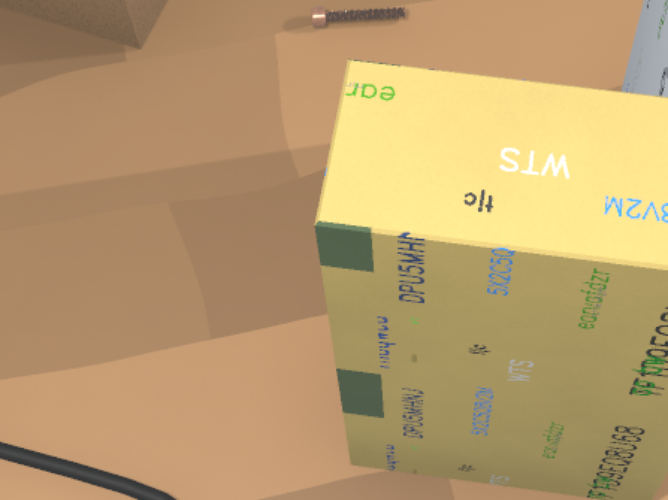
the spot at column 426, row 200 further from lens than the bolt at pixel column 342, row 15
Yes or no?

no

What is the direct line distance between the spot at column 461, row 478 and the bolt at pixel column 342, row 15?

18.4 cm

How much extra depth does the spot at column 132, row 9 have over the spot at column 464, row 457?

8.3 cm

Find the distance between the spot at column 496, row 61 and the camera.

49.9 cm

I'd like to know which is nearer the camera: the spot at column 461, row 478 or the spot at column 338, row 321.

the spot at column 338, row 321

Need depth of the spot at column 354, row 117 from the camera.

29.0 cm

How far does the spot at column 132, row 9 sit from the spot at column 464, row 457?

20.6 cm

